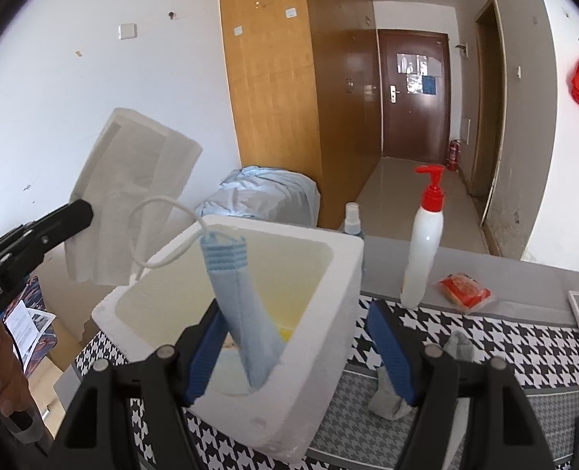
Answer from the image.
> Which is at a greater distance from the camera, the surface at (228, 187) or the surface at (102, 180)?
the surface at (228, 187)
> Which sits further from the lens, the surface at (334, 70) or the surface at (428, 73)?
the surface at (428, 73)
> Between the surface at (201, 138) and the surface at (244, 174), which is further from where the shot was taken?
the surface at (244, 174)
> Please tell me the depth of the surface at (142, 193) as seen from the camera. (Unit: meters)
~0.13 m
